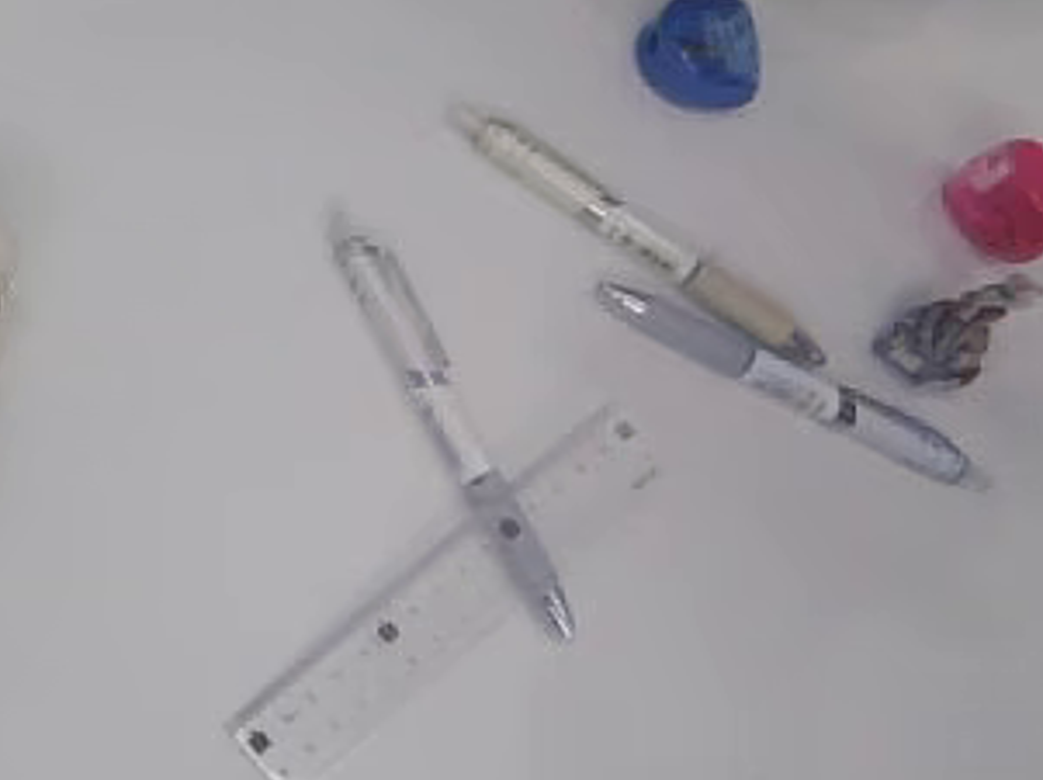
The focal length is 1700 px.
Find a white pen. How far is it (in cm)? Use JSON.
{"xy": [521, 154], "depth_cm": 55.0}
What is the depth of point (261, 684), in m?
0.481
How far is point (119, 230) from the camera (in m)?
0.507
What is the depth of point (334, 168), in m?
0.536
